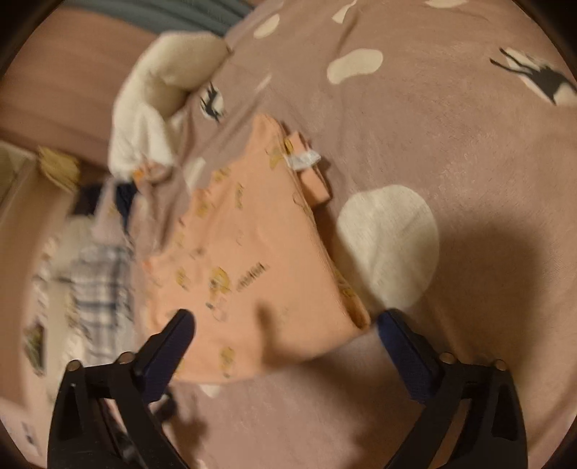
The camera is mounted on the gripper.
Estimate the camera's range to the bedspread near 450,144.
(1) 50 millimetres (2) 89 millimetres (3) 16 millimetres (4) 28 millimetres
2
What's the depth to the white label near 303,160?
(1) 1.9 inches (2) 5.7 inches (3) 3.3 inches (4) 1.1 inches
2
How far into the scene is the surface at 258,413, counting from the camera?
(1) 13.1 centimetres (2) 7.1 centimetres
1
